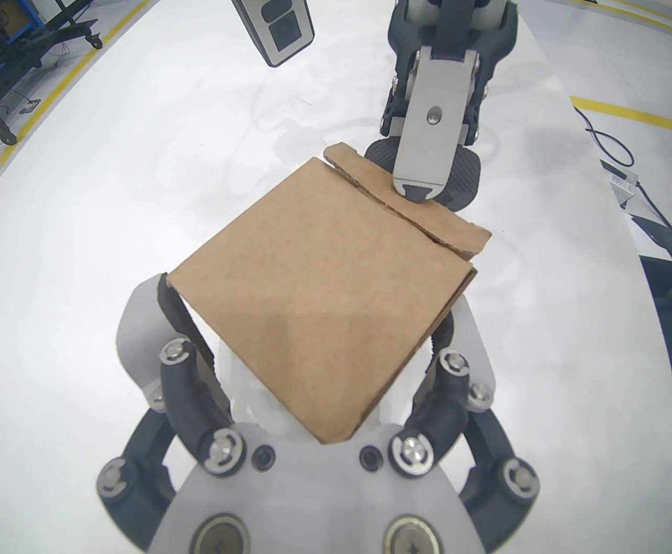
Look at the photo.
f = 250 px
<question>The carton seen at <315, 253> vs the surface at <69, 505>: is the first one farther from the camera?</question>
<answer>No.</answer>
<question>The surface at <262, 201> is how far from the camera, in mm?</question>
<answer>About 104 mm.</answer>
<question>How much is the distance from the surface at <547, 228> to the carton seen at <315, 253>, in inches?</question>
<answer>About 8.4 in.</answer>
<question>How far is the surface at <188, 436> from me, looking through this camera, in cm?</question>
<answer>About 6.1 cm.</answer>
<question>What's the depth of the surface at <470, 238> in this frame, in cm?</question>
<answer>About 9.9 cm.</answer>
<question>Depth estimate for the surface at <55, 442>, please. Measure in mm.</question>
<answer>About 134 mm.</answer>
